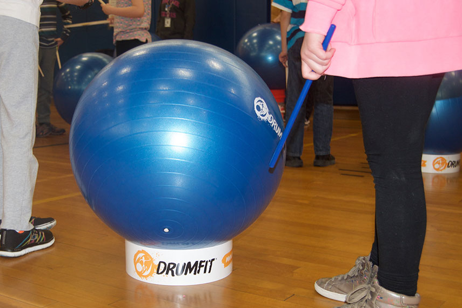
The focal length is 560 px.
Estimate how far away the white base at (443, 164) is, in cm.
404.3
